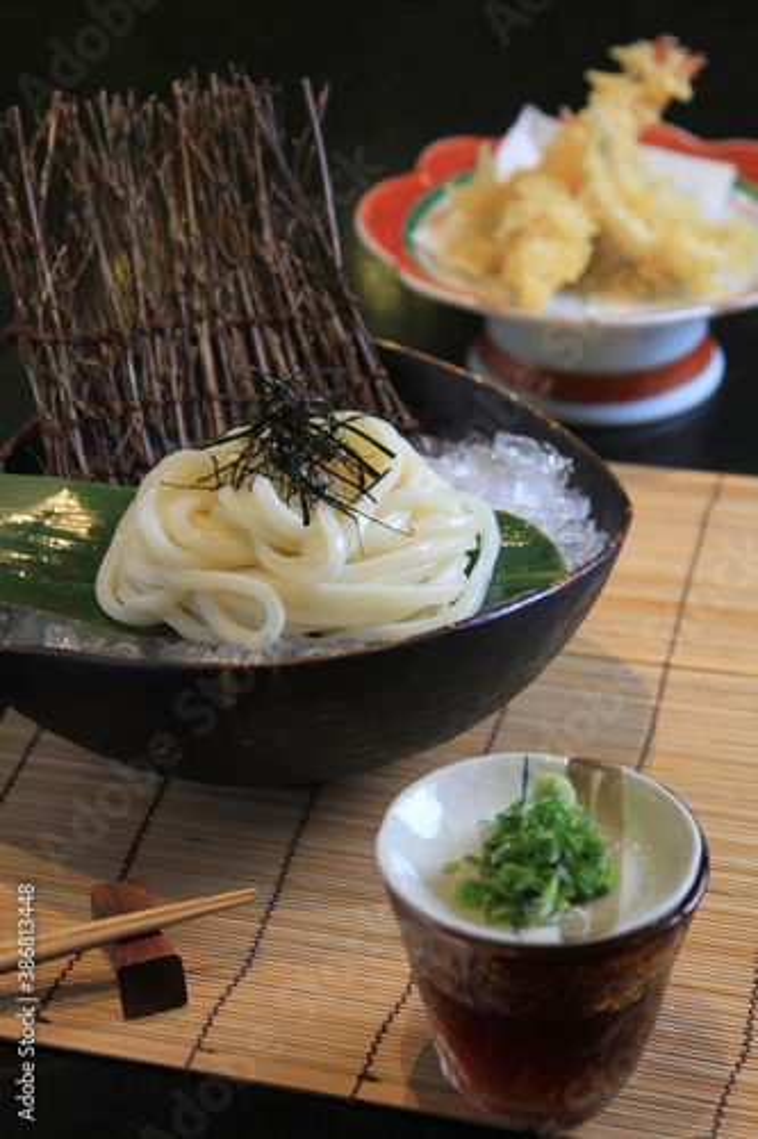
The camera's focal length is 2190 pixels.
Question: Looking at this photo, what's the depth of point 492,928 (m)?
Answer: Roughly 0.566 meters.

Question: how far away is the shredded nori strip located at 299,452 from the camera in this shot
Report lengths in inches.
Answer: Roughly 26.7 inches.

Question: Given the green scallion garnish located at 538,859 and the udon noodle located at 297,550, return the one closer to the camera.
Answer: The green scallion garnish.

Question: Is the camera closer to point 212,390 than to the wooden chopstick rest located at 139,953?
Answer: No.

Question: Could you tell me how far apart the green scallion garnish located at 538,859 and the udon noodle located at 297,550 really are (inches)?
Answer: Roughly 5.7 inches.

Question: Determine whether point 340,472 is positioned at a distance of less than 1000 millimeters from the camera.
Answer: Yes.

